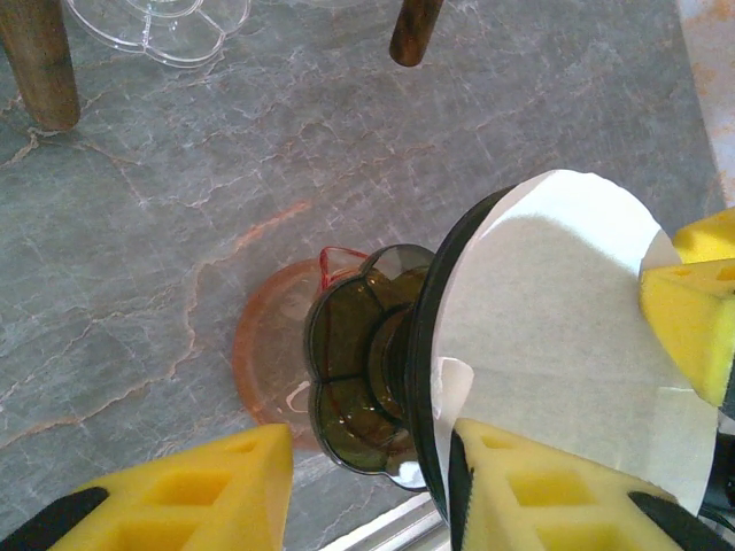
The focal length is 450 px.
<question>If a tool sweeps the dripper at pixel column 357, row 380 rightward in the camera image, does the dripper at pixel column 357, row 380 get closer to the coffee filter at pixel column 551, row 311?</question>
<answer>yes</answer>
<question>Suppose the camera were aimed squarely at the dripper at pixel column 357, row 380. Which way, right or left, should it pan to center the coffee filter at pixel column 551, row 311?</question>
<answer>right</answer>
